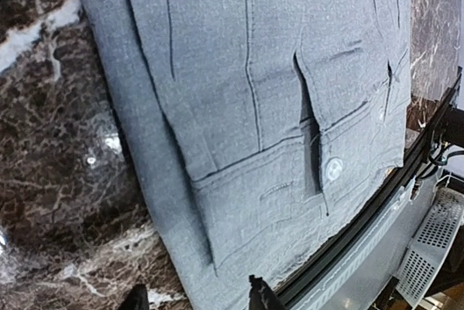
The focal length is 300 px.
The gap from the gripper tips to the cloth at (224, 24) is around 9.4 centimeters.
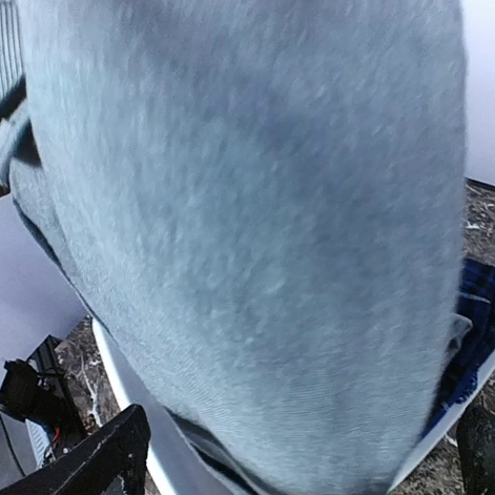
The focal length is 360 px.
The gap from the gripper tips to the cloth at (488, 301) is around 14.9 centimeters.
